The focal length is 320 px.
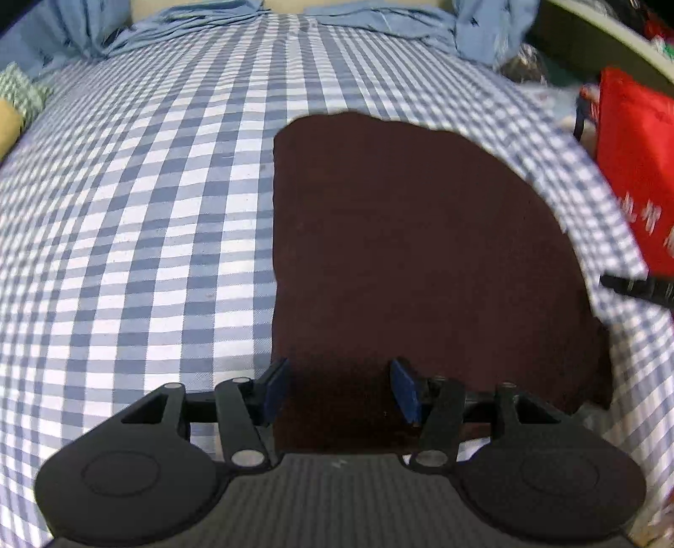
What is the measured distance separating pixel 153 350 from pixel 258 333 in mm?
91

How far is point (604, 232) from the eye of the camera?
1.223 ft

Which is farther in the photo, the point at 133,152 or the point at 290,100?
the point at 290,100

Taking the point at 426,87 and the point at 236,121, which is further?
the point at 426,87

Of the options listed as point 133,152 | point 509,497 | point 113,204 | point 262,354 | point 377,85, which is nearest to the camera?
point 509,497

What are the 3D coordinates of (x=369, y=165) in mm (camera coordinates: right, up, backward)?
(26, 119, -278)

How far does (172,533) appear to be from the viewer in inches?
1.35

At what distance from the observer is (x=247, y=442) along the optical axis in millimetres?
66

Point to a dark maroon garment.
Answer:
(413, 252)

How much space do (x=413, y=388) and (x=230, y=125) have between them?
0.406m

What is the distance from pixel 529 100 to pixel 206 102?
724 millimetres

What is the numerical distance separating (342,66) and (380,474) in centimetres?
65.3

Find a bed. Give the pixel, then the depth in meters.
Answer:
(138,236), 0.266 meters

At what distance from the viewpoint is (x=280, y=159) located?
30.3 cm

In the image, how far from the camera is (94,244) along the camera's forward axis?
0.837 feet

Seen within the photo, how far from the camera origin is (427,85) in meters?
0.509

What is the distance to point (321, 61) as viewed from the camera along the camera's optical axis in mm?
505

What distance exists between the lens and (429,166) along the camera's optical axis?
28.2cm

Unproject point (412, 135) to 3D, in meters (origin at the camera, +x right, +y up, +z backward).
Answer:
(0.078, 0.173, -0.310)
